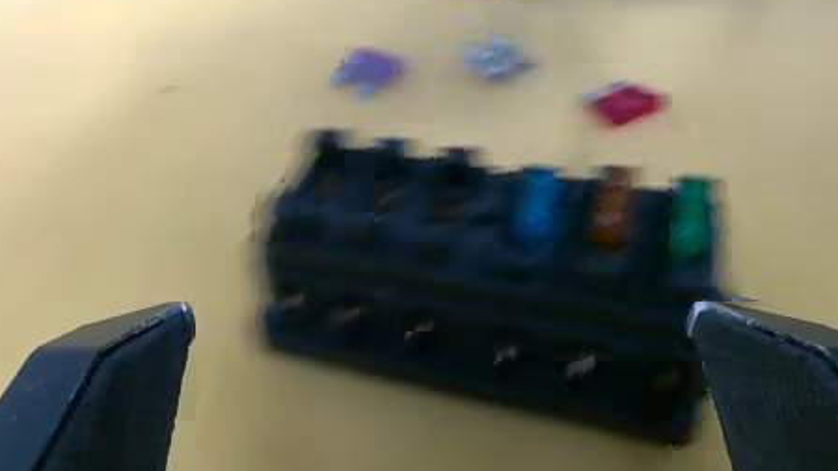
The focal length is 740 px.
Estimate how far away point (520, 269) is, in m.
0.140
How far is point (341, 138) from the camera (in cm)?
17.4
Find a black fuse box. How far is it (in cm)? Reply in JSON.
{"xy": [494, 293], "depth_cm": 14.2}
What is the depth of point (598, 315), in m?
0.136
